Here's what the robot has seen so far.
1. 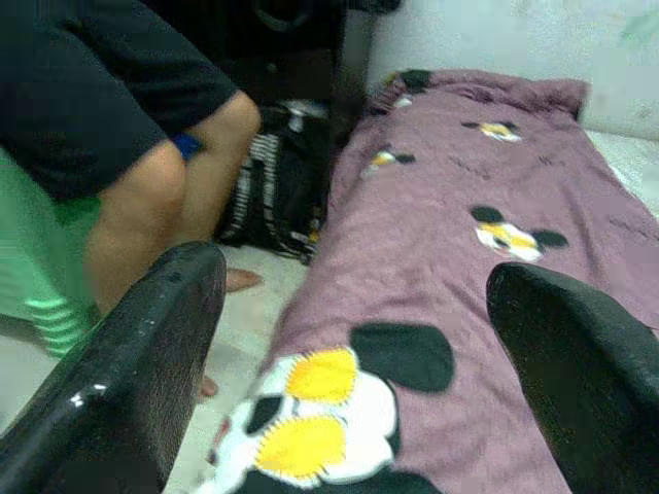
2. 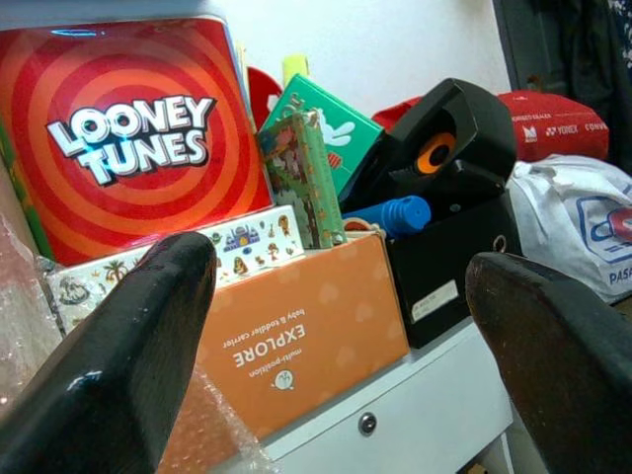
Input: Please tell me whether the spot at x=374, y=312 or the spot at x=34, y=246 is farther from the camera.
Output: The spot at x=374, y=312
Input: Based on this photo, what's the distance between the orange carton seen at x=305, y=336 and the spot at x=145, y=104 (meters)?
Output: ~0.253 m
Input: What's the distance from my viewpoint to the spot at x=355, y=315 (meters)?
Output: ~0.390 m
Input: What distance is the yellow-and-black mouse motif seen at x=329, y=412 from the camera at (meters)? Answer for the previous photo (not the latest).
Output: ~0.349 m
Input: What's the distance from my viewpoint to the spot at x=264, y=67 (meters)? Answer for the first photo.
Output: ~1.015 m
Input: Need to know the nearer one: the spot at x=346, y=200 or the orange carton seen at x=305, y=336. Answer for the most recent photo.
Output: The orange carton seen at x=305, y=336
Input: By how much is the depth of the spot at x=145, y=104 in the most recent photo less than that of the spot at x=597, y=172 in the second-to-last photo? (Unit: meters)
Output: 0.497 m
